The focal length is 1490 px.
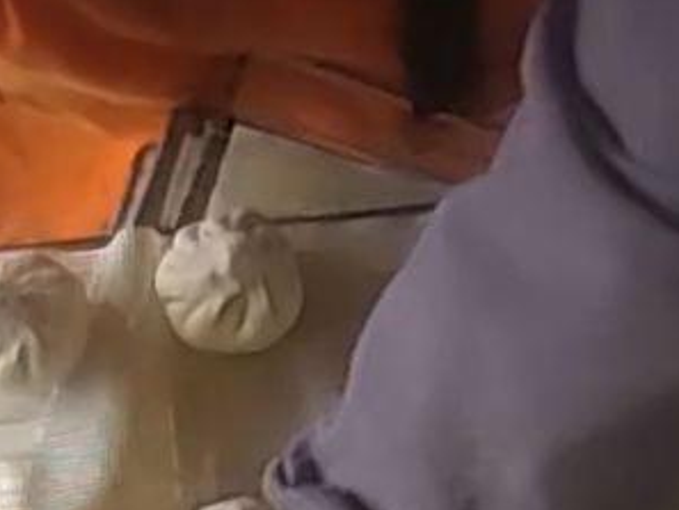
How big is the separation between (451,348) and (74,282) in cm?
25.2

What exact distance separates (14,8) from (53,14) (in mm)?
14

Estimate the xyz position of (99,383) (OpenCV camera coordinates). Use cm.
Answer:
(-9.2, 4.9, 56.3)

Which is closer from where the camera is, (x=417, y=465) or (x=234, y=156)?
(x=417, y=465)

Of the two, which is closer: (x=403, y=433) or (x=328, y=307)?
(x=403, y=433)

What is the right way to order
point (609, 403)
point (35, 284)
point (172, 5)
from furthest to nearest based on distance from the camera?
point (35, 284)
point (172, 5)
point (609, 403)

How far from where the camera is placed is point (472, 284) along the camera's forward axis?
0.356m

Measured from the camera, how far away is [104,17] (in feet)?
1.660

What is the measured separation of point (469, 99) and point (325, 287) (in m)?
0.108

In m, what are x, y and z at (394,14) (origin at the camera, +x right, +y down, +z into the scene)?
(0.020, -0.088, 0.553)

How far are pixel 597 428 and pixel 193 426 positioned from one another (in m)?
0.248

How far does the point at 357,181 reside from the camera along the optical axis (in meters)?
0.620

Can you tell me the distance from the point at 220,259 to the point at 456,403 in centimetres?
21.1

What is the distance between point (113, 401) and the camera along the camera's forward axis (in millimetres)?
561

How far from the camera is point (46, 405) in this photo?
0.560m

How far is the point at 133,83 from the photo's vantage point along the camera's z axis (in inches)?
21.98

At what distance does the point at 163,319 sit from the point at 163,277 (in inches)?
0.68

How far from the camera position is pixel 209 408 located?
1.855 ft

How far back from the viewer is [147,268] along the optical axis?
57.8 centimetres

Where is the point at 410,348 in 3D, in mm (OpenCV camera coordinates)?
(17, 23, 369)

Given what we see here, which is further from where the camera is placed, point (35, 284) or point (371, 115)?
point (371, 115)

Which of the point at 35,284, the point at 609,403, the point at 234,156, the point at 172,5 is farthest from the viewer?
the point at 234,156

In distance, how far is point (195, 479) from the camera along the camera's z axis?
0.556m
